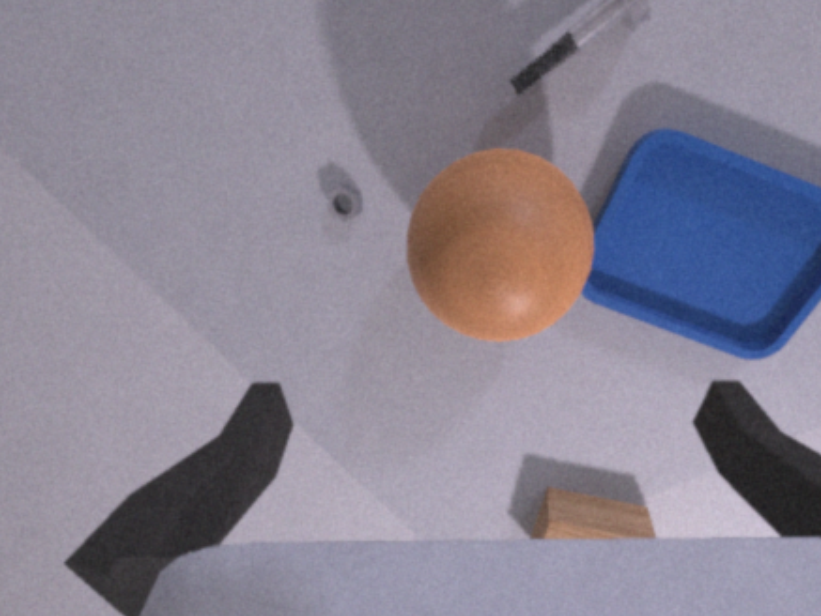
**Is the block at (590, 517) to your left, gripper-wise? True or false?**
False

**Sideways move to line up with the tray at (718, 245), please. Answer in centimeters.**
right: 9.6

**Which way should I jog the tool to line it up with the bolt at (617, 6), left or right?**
right

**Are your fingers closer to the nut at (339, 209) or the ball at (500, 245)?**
ball

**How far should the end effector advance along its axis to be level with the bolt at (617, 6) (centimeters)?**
10.6

